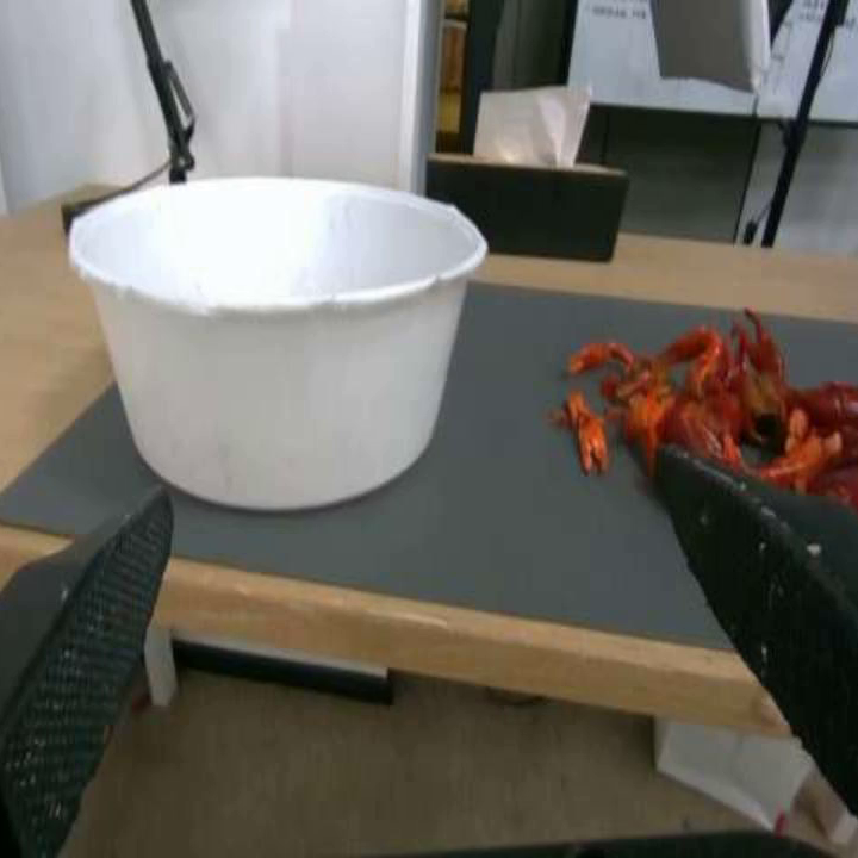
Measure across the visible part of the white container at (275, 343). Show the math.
Physical size ~ 18.1 cm
Endpoints: (107, 343), (452, 343)
Apparent size = 452 - 107 = 345 px
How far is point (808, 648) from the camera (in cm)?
7.5
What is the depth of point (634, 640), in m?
0.251
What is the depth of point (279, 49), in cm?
83.2
